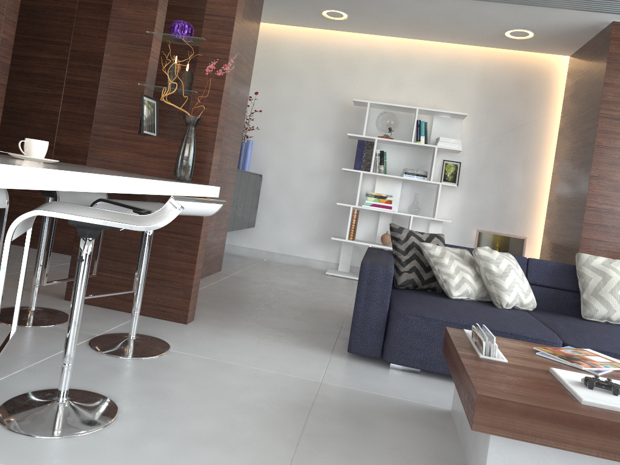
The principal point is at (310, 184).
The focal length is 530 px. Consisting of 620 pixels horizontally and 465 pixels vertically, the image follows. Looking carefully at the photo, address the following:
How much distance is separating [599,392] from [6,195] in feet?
6.93

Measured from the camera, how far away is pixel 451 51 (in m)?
5.64

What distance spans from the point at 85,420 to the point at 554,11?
4324 mm

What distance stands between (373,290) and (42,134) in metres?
3.19

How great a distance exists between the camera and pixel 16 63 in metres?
4.47

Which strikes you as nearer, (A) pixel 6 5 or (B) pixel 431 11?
(A) pixel 6 5

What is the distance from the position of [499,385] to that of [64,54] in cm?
419

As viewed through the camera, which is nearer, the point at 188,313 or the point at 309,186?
the point at 188,313

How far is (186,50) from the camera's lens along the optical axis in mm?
4255

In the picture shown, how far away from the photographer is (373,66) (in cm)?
575

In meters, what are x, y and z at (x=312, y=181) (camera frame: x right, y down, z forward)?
(0.03, -0.03, 5.80)

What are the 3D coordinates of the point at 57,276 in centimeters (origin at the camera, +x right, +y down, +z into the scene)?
(-167, 61, 354)

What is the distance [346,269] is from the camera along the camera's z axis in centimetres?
568

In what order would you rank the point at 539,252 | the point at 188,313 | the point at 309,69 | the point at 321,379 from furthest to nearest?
the point at 309,69
the point at 539,252
the point at 188,313
the point at 321,379

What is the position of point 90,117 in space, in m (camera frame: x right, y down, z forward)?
(-1.79, -0.55, 4.35)

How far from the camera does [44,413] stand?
1621 millimetres

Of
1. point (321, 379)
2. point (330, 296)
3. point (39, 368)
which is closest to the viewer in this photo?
point (39, 368)

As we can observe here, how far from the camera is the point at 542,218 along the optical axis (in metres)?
5.45

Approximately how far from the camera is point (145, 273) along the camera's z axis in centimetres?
241

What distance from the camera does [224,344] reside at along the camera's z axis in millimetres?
2633

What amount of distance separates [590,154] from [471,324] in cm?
252

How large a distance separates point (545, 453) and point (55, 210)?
1557 mm

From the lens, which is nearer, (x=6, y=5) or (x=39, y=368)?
(x=39, y=368)
